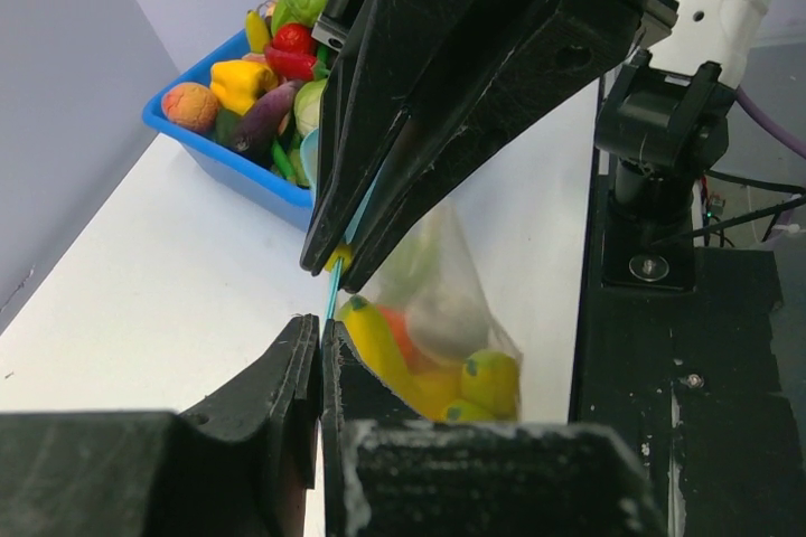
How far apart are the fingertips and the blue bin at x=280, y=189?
12.6 inches
